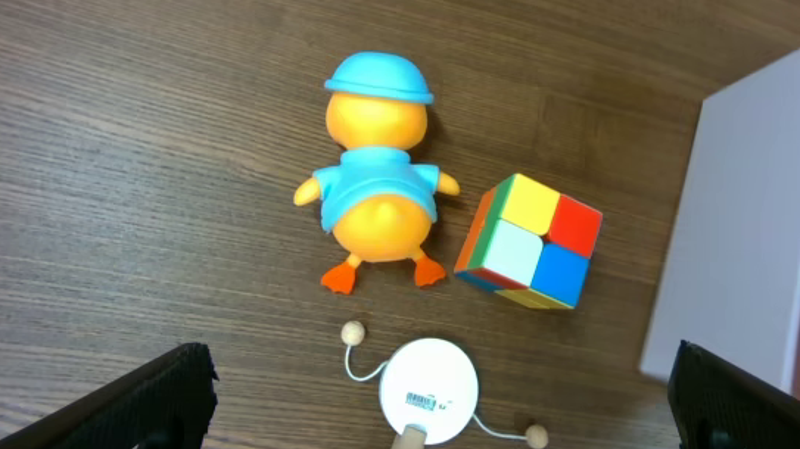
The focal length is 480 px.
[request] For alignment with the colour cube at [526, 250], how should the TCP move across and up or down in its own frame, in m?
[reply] right by 0.04 / down by 0.05
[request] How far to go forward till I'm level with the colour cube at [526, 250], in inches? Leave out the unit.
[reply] 5
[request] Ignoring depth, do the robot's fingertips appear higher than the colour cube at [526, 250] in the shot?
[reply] no
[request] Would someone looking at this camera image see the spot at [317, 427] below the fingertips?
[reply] yes
